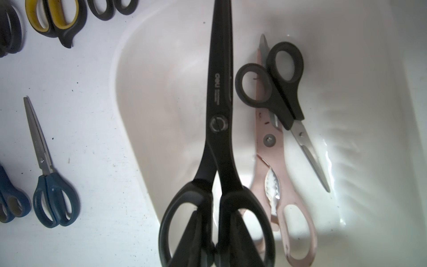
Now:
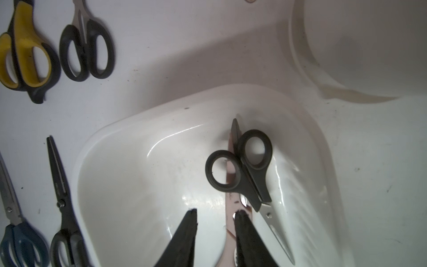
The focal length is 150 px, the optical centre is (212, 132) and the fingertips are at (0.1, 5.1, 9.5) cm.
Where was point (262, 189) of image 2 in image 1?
[295, 104]
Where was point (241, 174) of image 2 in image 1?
[272, 88]
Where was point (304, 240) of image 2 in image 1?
[344, 161]
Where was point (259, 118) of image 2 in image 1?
[288, 29]
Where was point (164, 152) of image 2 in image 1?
[189, 84]
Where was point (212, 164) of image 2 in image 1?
[241, 77]
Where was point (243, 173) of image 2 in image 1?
[274, 86]
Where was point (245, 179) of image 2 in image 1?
[276, 92]
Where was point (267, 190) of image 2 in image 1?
[300, 107]
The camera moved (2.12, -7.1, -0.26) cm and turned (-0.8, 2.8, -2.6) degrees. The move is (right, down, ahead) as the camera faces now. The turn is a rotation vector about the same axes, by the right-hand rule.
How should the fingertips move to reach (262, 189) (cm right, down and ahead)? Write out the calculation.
In image 1: (295, 104)
Lens distortion: small
With the camera's turn undone = (295, 104) rotated by (0.8, -2.8, 2.6) degrees = (287, 106)
Shift in y = 106 − 189 = -83 px
Pixels from centre = 106 − 132 = -26 px
Depth = (focal length × move down − pixels from centre × move ahead) / shift = (150 × (-7.1) − (-26) × (-0.26)) / (-83) = (-1065 − 6.76) / (-83) = -1071.76 / (-83) = 12.9 cm
Right of the camera ≈ 4.4 cm
Down from the camera ≈ 4.5 cm
Offset = (right, down, depth) − fingertips = (4.4, 4.5, 12.9) − (0.1, 5.1, 9.5) = (4.3, -0.6, 3.4) cm
Between the fingers? no
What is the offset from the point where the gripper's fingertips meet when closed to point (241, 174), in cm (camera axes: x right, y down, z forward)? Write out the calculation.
In image 1: (272, 88)
Lens distortion: small
With the camera's turn undone = (272, 88) rotated by (0.8, -2.8, 2.6) degrees = (266, 89)
Shift in y = 89 − 174 = -85 px
Pixels from centre = 89 − 132 = -43 px
Depth = (focal length × move down − pixels from centre × move ahead) / shift = (150 × (-7.1) − (-43) × (-0.26)) / (-85) = (-1065 − 11.18) / (-85) = -1076.18 / (-85) = 12.7 cm
Right of the camera ≈ 2.4 cm
Down from the camera ≈ 3.3 cm
Offset = (right, down, depth) − fingertips = (2.4, 3.3, 12.7) − (0.1, 5.1, 9.5) = (2.3, -1.8, 3.2) cm
Between the fingers? no
